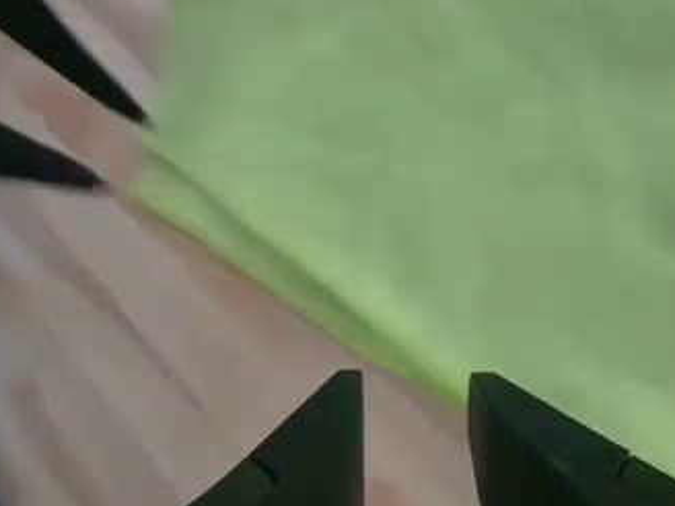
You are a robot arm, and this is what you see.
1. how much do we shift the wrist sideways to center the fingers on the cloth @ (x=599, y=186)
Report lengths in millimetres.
right: 53mm
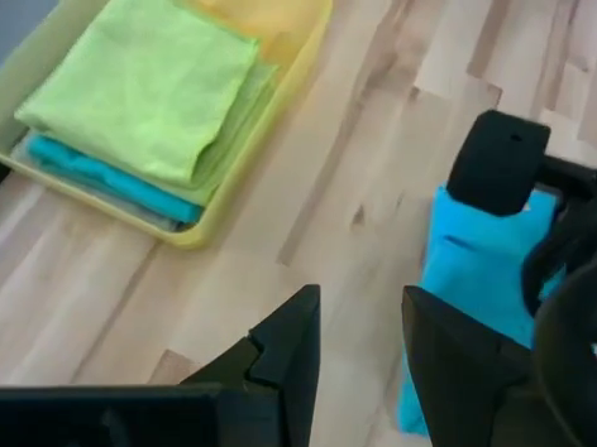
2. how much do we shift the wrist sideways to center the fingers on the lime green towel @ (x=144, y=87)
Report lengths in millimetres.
left: 150mm
